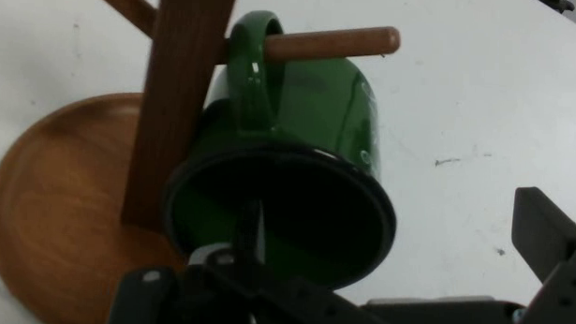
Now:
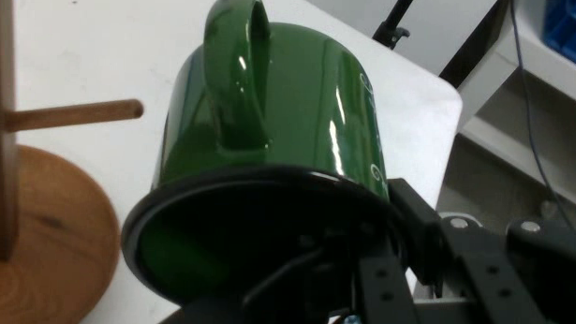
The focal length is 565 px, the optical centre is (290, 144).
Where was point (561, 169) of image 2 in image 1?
out of view
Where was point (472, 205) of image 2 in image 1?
out of view
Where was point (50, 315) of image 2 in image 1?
hidden
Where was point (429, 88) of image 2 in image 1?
out of view
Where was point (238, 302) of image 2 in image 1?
moved
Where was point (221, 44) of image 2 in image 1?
moved
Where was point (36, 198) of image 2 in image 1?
hidden
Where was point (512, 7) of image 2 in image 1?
out of view
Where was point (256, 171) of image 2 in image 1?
moved
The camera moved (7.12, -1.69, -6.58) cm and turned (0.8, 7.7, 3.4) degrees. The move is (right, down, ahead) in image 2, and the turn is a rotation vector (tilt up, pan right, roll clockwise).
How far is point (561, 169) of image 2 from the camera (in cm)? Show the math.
Match in image 1: out of view, so can't triangulate
Depth by eye ≈ 127.1 cm
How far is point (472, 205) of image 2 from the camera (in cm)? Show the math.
Match in image 1: out of view, so can't triangulate
Depth by eye ≈ 140.6 cm
